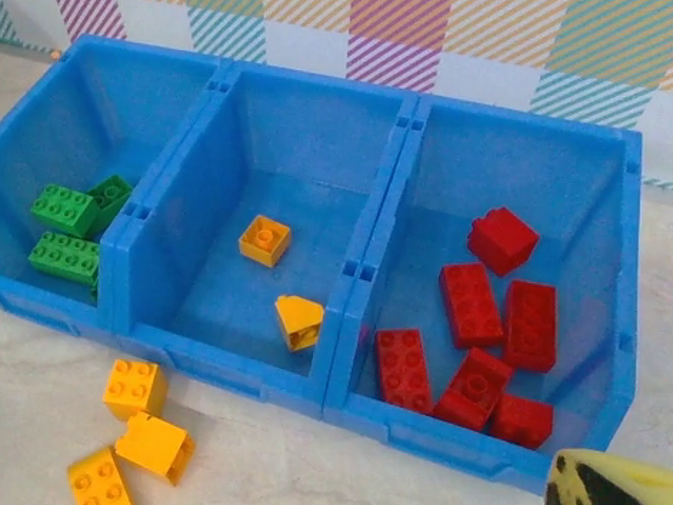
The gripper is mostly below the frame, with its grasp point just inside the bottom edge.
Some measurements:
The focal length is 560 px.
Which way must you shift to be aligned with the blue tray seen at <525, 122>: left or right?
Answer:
Right.
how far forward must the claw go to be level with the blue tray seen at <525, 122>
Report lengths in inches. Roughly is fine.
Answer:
13 inches.
